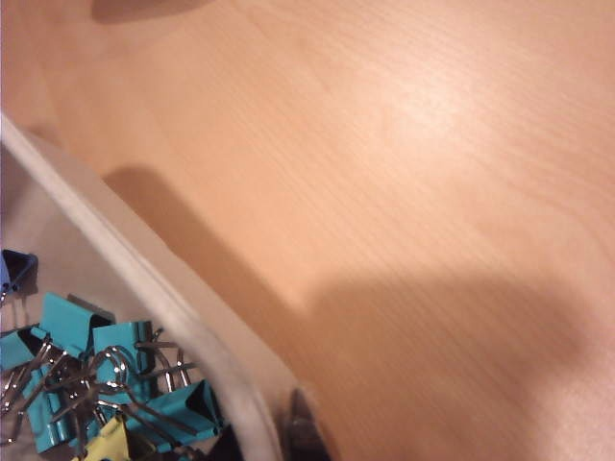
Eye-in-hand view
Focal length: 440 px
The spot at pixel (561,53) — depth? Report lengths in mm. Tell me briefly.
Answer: About 140 mm.
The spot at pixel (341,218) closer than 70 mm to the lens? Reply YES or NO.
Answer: NO.
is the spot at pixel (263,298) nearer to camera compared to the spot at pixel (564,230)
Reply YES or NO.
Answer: NO.
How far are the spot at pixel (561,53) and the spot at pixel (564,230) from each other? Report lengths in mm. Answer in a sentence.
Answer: I'd say 60 mm.
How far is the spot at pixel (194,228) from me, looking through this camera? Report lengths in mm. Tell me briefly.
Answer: Looks like 191 mm.
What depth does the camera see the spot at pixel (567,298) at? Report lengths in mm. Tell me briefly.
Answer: 117 mm.
